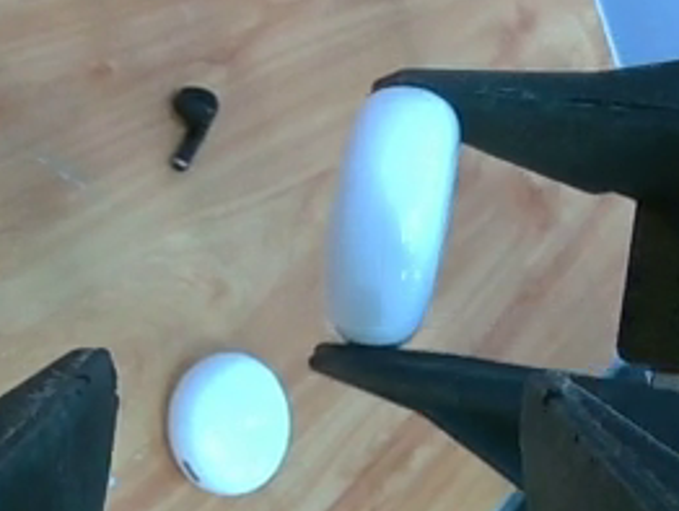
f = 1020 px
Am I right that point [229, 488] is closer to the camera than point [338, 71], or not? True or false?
True.
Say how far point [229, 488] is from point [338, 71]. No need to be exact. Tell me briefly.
About 19 centimeters apart.
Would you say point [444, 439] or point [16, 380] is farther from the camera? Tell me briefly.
I think point [444, 439].
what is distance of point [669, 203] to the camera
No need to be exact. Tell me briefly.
That's 23 centimeters.
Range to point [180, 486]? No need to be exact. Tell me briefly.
Approximately 35 centimeters.
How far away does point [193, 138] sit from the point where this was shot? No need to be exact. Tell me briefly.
Maybe 37 centimeters.
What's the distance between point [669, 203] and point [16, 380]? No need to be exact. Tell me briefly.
Somewhere around 20 centimeters.
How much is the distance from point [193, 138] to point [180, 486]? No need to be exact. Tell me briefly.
I'd say 13 centimeters.
